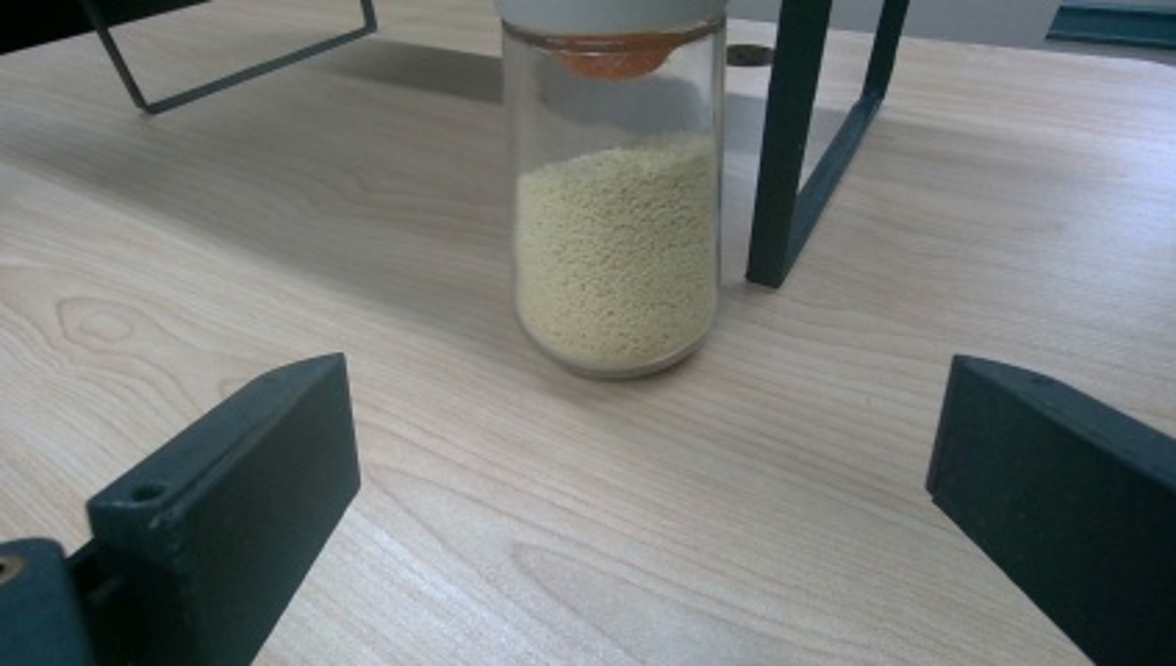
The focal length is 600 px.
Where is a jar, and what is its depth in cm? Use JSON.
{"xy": [611, 62], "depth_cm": 12.7}
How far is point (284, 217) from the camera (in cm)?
26.8
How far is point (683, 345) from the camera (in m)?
0.179
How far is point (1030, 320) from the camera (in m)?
0.201
